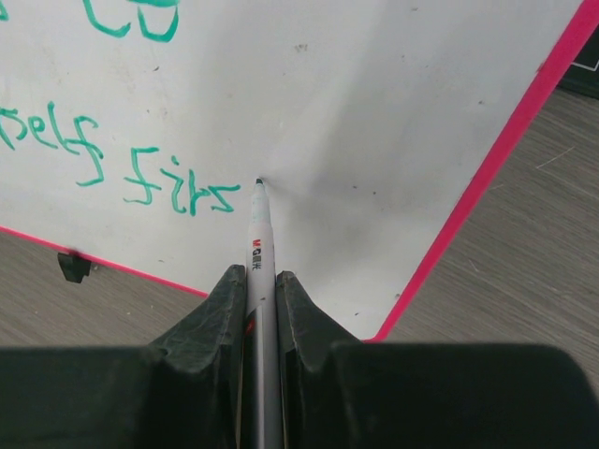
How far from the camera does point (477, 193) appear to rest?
158 mm

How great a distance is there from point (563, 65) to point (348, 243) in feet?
0.381

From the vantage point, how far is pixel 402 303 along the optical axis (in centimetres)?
23.8

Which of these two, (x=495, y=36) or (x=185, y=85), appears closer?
(x=495, y=36)

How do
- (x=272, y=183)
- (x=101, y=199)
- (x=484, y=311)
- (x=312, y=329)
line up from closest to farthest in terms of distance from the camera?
(x=312, y=329) < (x=272, y=183) < (x=101, y=199) < (x=484, y=311)

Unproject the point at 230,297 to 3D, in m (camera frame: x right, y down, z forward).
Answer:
(-0.019, 0.020, 0.109)

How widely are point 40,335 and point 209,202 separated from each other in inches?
10.52

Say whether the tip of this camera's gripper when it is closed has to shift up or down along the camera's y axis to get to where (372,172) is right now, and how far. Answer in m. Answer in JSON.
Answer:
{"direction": "up", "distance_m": 0.041}

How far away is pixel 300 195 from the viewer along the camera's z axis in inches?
7.43

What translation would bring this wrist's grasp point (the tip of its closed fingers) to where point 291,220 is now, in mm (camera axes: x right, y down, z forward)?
(10, -22, 57)

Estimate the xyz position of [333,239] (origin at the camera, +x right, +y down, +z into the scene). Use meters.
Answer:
(0.017, 0.008, 0.210)

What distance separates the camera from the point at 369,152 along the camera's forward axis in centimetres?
15.9

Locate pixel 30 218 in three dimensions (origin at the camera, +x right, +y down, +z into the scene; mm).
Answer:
(-202, -5, 288)

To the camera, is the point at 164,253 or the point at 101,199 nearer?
the point at 101,199

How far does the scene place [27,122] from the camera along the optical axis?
201 millimetres

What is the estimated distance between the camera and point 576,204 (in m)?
0.304

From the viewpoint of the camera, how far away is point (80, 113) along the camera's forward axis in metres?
0.184

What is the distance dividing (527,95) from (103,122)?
171mm

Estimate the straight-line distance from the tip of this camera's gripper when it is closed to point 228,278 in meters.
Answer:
0.021

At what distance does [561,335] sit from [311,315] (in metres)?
0.297

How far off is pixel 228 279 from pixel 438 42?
9.5 centimetres

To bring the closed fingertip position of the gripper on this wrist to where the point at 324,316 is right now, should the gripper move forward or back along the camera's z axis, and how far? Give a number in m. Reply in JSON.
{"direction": "back", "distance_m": 0.051}

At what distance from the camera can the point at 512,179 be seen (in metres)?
0.306

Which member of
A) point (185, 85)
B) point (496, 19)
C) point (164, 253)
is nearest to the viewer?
point (496, 19)

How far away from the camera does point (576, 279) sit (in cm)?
31.0

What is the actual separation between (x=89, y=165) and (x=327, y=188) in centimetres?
13.4

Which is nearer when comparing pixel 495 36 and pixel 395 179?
pixel 495 36
